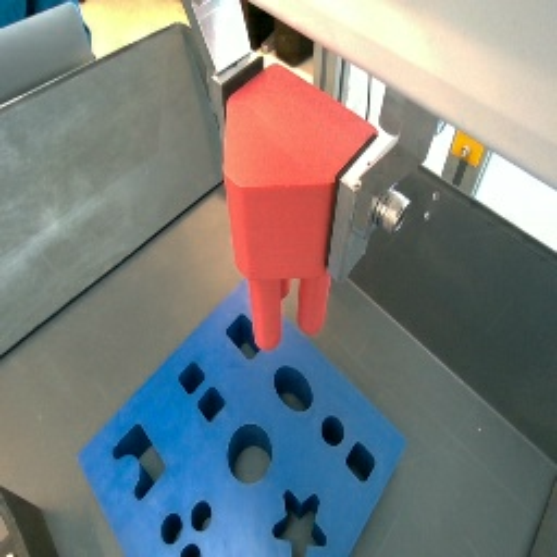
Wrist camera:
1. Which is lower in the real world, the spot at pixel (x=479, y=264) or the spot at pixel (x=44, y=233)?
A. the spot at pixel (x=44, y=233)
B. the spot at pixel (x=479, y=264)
A
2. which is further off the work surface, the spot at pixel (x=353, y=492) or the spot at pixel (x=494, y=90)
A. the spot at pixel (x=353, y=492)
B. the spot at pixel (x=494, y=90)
B
